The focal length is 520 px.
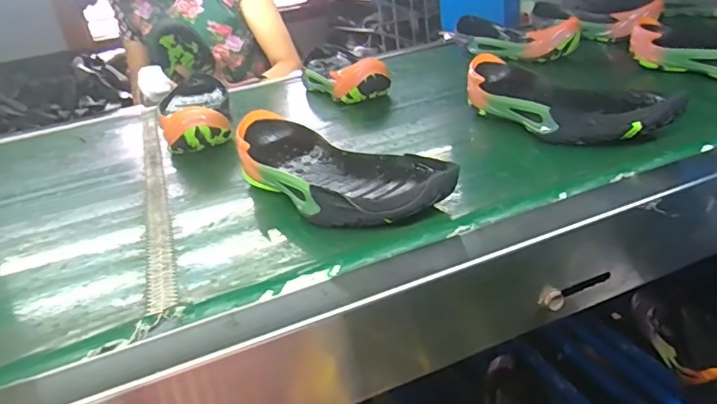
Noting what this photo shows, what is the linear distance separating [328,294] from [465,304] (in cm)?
41.6

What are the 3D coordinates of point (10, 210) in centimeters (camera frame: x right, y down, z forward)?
(-36.6, 0.9, 55.1)

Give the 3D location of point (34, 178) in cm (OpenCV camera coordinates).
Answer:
(-39.2, -2.8, 63.3)

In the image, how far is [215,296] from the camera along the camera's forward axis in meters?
0.348

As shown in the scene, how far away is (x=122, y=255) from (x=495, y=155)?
357 mm

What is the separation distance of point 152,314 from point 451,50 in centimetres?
78.1

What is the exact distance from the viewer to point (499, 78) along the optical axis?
25.29 inches

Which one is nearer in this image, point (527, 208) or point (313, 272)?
point (313, 272)

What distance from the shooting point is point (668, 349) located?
74.3 centimetres

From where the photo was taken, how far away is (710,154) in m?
0.447

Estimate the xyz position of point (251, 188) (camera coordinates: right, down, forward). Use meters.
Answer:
(-0.107, -0.013, 0.527)

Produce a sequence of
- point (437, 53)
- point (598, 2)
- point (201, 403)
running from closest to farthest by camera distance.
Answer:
point (201, 403), point (437, 53), point (598, 2)

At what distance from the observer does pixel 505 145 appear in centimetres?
54.5

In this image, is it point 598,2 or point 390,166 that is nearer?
point 390,166

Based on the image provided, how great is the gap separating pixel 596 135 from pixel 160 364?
0.410m

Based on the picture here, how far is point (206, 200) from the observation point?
0.515m

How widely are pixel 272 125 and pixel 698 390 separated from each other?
0.655 m

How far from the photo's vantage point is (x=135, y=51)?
1.332 m

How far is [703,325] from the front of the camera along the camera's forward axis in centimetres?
67.6

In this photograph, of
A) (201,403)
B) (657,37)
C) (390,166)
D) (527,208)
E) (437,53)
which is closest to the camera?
(527,208)

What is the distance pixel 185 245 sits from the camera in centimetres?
43.3

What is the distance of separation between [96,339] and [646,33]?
742mm

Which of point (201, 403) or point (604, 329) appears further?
point (604, 329)
